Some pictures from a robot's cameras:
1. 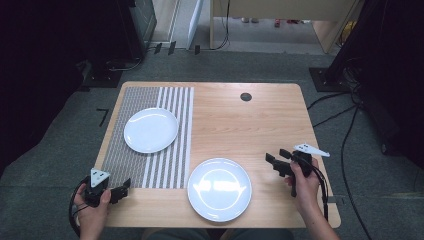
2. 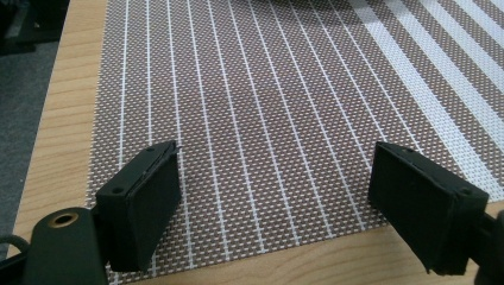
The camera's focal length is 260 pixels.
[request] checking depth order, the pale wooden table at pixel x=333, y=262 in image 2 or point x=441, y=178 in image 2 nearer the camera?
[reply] Point x=441, y=178 in image 2
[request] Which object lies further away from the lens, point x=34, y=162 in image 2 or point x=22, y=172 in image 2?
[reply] Point x=22, y=172 in image 2
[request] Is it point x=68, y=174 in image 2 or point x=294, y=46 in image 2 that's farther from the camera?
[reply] Point x=294, y=46 in image 2
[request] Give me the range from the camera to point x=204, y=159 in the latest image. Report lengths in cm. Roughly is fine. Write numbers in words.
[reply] Eleven centimetres
